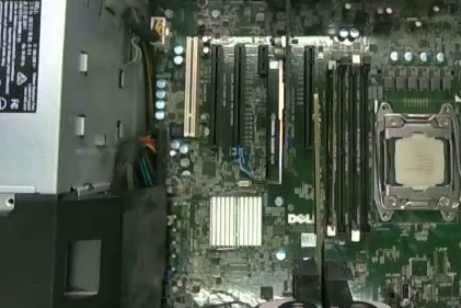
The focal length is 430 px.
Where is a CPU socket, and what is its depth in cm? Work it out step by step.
Pixel: (417, 174)
Opposite edges: (415, 114), (419, 210)
Size in the image = √((419 − 415)² + (210 − 114)²) = 96 px
Physical size ≈ 8.4 cm
Depth = focal length × physical size ÷ size in the image = 430 × 8.4 ÷ 96 = 37.6 cm
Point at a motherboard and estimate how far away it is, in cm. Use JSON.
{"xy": [340, 129], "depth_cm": 38.0}
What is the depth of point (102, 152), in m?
0.29
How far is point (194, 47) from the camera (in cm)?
37.0
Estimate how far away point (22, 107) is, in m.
0.23
